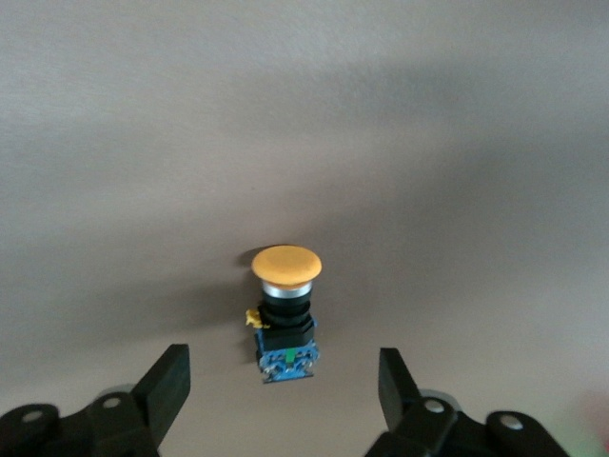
> Tell me the distance from the viewpoint to the surface at [168, 15]. (in centimetres) Just the number.
17.2
> Tell me the distance from the viewpoint to the button. (in centimetres) Just the number.
20.8
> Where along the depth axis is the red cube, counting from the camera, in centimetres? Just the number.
Red cube not visible.
> The surface at [321, 315] is less than 50 cm from camera, true? Yes or no?
Yes.
